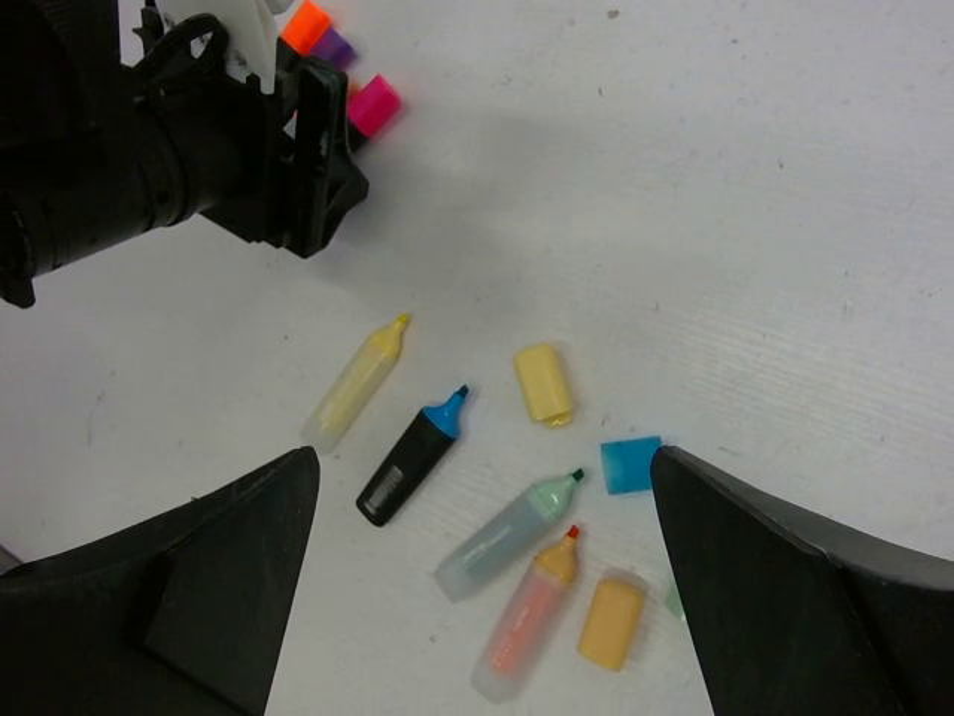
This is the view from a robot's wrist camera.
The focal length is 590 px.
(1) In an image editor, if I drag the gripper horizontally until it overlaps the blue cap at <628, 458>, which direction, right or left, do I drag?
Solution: Right.
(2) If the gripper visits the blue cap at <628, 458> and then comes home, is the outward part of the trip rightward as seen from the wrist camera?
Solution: Yes.
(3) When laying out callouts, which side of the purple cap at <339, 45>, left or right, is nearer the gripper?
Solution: Right.
